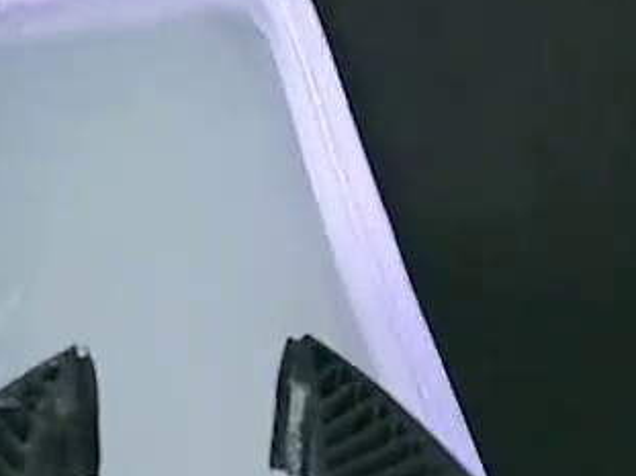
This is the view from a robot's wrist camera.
How far into the scene is point <156, 231>, counting from the camera?
1. 0.22 m
2. 0.49 m
3. 2.37 m
4. 1.08 m
1. 0.22 m
depth of point <318, 90>
1. 0.13 m
2. 0.23 m
3. 0.07 m
2. 0.23 m
depth of point <105, 295>
1. 0.43 m
2. 0.22 m
2. 0.22 m
What's the depth of point <238, 86> in this frame?
1. 0.16 m
2. 0.23 m
2. 0.23 m
What's the as-the-crow-flies distance from point <318, 90> to point <156, 231>?
1. 0.23 m
2. 0.11 m
3. 0.05 m
3. 0.05 m
Quick check: how far is point <238, 86> from point <328, 154>?
1. 0.06 m
2. 0.03 m
2. 0.03 m
Distance of point <113, 13> from camera < 0.09 m?
1. No
2. Yes
1. No
What's the distance to point <328, 154> from the camera position?
1. 0.06 m
2. 0.12 m
3. 0.23 m
4. 0.03 m
3. 0.23 m
